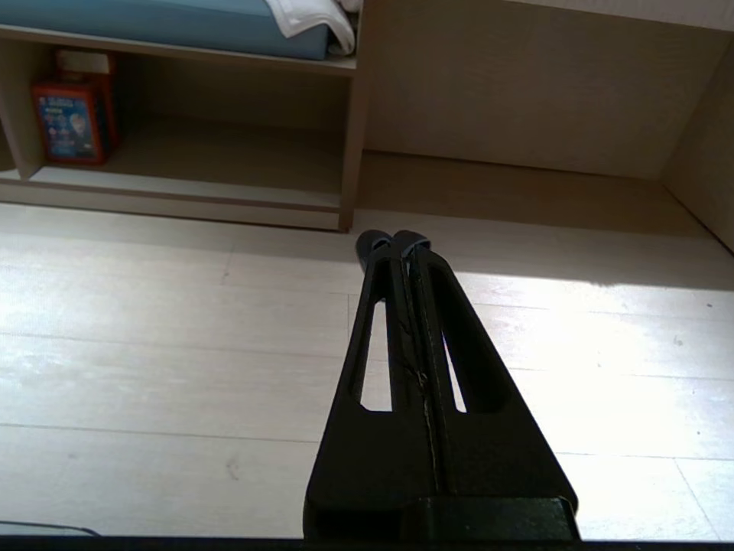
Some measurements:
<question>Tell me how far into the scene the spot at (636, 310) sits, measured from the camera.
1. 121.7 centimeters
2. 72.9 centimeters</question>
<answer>1. 121.7 centimeters</answer>
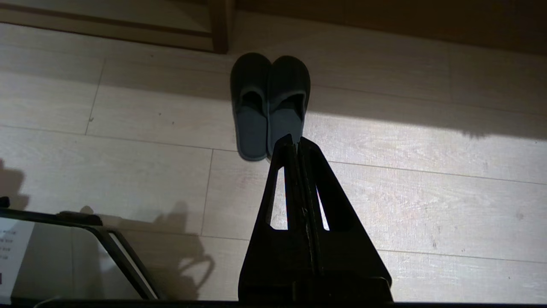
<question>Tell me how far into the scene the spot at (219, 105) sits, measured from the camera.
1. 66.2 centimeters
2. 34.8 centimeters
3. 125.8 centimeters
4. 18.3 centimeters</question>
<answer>1. 66.2 centimeters</answer>
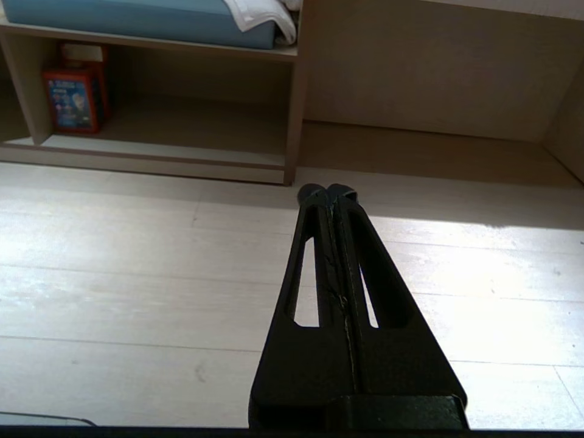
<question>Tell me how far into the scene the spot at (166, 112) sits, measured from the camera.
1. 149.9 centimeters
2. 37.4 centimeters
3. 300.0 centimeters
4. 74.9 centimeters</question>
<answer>1. 149.9 centimeters</answer>
